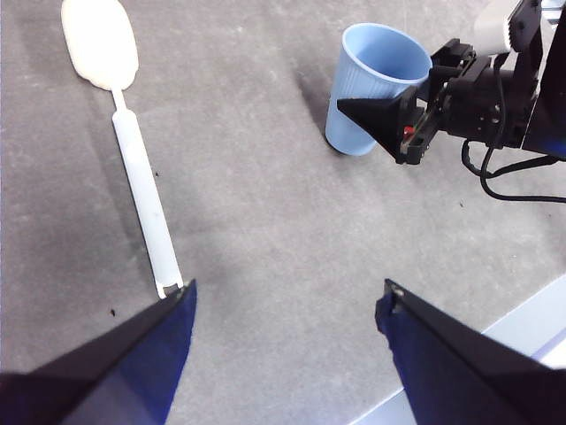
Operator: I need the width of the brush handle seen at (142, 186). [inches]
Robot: Best guess: 0.7 inches.
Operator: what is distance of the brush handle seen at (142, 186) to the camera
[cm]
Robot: Looks like 32.6 centimetres.
